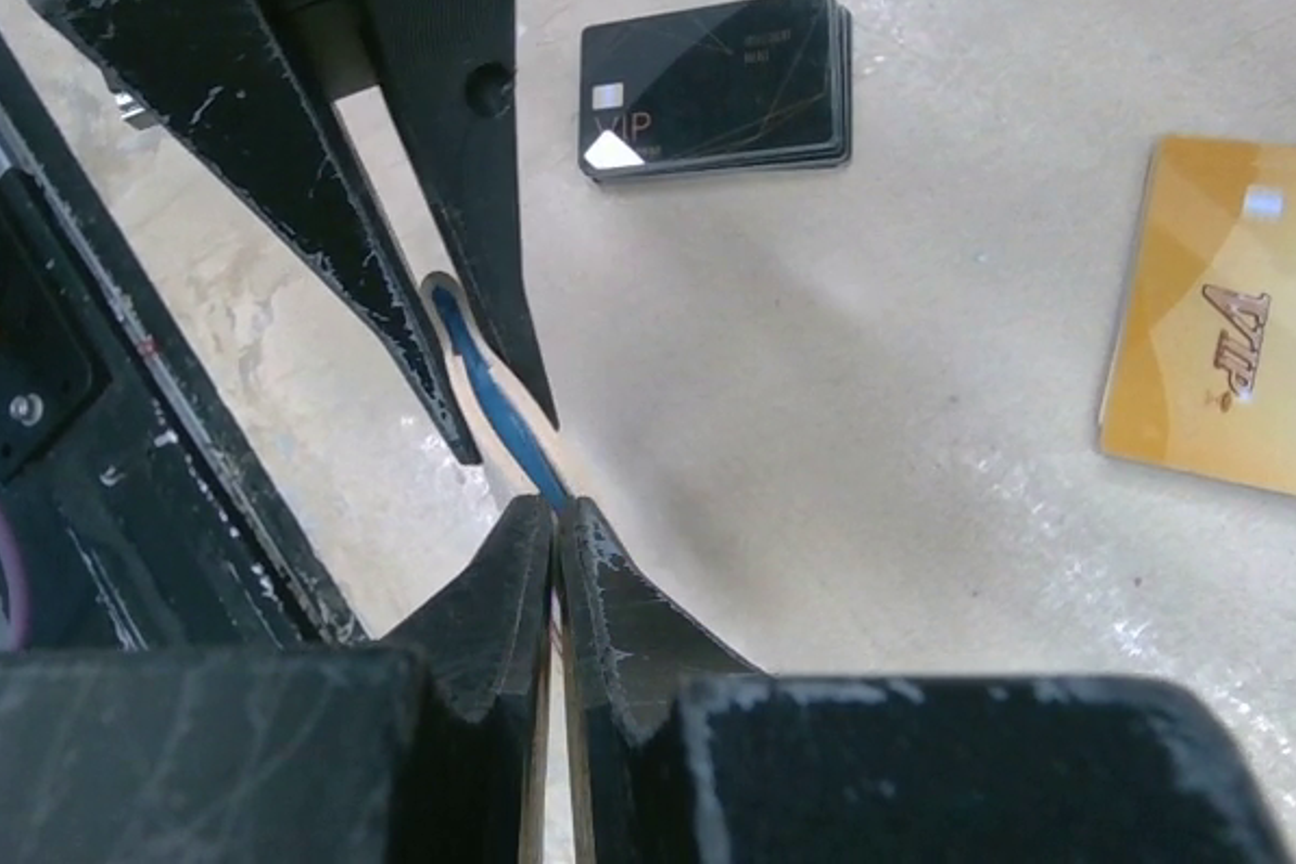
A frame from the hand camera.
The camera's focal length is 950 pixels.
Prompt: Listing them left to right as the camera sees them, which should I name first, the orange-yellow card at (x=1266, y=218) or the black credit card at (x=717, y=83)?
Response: The black credit card.

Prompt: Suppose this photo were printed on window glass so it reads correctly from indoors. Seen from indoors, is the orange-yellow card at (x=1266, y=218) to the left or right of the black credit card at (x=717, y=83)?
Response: Right.

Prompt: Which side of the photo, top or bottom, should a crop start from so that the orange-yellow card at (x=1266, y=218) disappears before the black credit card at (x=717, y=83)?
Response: Bottom.

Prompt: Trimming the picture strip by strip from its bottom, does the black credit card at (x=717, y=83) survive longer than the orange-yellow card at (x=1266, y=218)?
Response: Yes.

